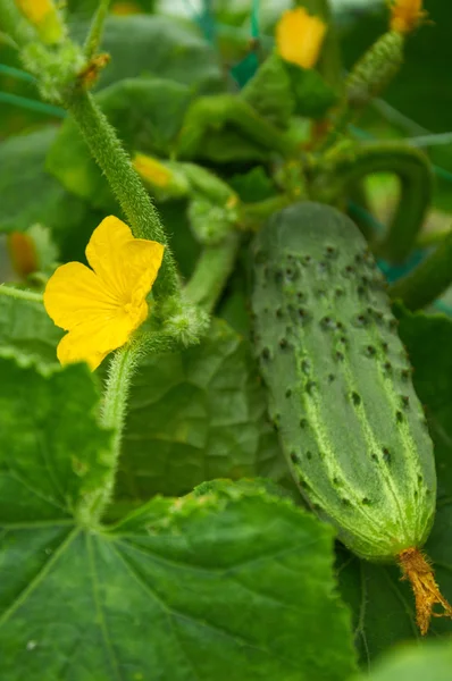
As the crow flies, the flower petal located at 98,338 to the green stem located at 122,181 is 4.3 centimeters.
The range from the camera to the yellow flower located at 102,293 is 36.6 centimeters.
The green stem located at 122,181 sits 36.3 centimeters from the camera.
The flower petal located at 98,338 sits 35.8 centimeters from the camera.
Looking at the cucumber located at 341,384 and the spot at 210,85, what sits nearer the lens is the cucumber located at 341,384.
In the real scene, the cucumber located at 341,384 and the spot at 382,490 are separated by 3.7 centimeters, point to point.
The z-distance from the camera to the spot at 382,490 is 35.9 centimeters.
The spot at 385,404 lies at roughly 37.7 centimeters from the camera.
